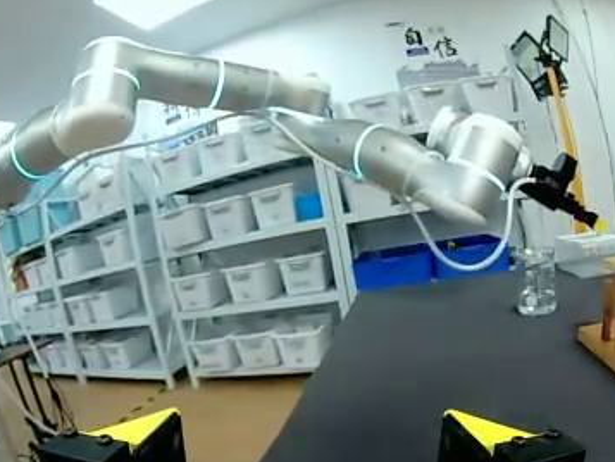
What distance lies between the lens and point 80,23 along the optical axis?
189.1 cm

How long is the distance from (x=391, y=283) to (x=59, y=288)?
2.803 meters

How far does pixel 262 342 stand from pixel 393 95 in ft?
5.382

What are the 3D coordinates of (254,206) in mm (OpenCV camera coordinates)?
(-318, -154, 2167)

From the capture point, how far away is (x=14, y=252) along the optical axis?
2792mm

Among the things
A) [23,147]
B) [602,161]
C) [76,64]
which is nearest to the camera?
[23,147]

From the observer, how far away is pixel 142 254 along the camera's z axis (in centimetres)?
237.9

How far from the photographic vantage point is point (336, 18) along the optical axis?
2.447 meters

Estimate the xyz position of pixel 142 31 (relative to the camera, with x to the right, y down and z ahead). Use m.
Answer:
(-1.250, -1.582, 2.296)

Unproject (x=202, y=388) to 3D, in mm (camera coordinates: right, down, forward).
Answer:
(-727, 1051, 2235)

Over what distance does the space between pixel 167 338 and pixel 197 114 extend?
1778 mm

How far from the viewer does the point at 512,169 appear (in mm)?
505

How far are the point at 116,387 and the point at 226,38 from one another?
2995 millimetres

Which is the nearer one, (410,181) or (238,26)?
(410,181)

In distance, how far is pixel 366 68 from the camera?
2.412m

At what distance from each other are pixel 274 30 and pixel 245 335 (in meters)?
2.293

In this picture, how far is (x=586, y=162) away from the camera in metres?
1.979

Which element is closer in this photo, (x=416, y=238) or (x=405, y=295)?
(x=405, y=295)

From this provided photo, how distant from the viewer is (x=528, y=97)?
2069 millimetres

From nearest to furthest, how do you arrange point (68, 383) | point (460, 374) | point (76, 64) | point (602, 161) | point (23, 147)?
point (460, 374)
point (23, 147)
point (602, 161)
point (76, 64)
point (68, 383)

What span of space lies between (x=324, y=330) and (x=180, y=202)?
149.1 cm

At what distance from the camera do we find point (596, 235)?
1.782 feet

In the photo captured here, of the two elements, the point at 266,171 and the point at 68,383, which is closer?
the point at 266,171
